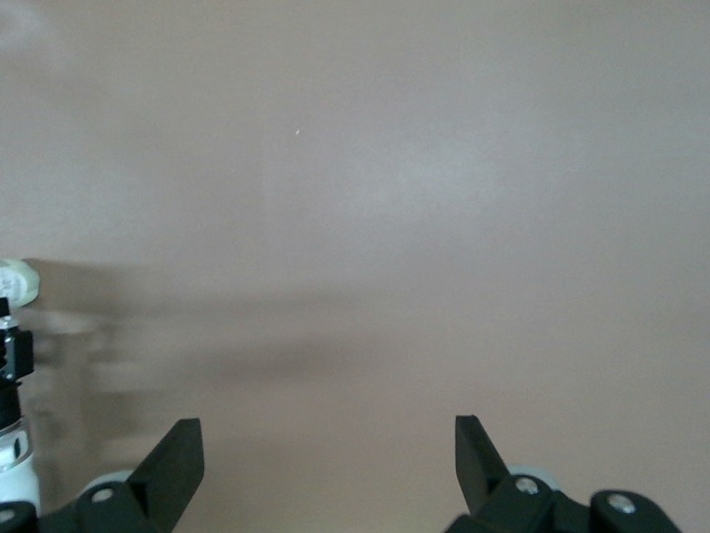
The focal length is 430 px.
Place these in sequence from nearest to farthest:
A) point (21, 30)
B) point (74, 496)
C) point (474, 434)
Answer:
1. point (474, 434)
2. point (21, 30)
3. point (74, 496)

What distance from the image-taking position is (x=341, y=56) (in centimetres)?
60.1

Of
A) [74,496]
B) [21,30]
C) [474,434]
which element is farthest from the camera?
[74,496]

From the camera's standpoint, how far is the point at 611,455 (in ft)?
2.16

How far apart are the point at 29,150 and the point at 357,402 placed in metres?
0.60

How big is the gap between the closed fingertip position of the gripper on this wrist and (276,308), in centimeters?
48.5

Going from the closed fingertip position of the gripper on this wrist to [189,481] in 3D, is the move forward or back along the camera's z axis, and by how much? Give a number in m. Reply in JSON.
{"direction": "back", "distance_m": 0.021}

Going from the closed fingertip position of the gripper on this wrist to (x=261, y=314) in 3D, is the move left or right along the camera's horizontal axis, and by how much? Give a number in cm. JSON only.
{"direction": "left", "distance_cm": 13.2}

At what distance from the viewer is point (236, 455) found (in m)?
0.66

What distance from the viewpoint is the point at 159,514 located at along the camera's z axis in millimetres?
120

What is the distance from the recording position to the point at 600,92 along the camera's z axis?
0.60m

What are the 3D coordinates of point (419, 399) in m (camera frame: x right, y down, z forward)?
(0.094, 0.198, 0.650)

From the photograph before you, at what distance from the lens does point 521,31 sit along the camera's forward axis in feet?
1.96

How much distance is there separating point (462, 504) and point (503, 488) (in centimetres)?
65.4

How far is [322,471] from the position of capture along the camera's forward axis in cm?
66.2

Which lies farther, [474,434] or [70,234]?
[70,234]

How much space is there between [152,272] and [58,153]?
0.709 feet

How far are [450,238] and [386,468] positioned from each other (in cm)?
36.6

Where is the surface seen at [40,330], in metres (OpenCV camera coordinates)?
(-0.478, 0.094, 0.640)

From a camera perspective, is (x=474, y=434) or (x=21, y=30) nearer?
(x=474, y=434)

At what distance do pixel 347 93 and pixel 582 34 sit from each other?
34.0 cm

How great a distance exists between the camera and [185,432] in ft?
0.45

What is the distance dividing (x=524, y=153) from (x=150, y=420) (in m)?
0.69

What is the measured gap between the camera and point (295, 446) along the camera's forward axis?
2.160 ft

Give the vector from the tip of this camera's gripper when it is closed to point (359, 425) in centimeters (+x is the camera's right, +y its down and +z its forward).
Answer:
(1.4, 18.1, 49.1)

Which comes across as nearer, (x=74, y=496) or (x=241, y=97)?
(x=241, y=97)

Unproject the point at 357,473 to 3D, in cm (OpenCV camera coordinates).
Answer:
(0.0, 31.8, 66.3)
